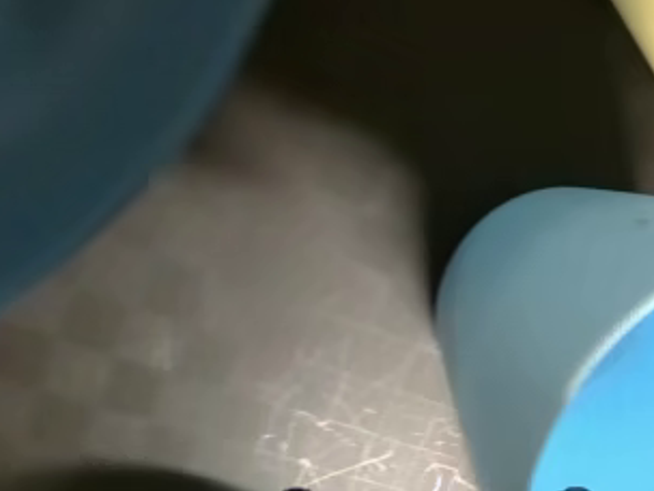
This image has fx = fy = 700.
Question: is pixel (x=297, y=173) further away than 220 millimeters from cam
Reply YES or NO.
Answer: NO

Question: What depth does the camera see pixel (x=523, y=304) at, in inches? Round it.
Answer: Looks like 4 inches.

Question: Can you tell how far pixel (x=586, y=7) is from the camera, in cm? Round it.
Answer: The depth is 15 centimeters.

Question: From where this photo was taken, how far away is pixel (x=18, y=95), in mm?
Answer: Depth: 133 millimeters.

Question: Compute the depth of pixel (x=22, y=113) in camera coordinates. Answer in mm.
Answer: Close to 131 millimeters.

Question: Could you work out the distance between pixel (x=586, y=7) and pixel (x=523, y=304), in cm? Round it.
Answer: About 8 centimeters apart.

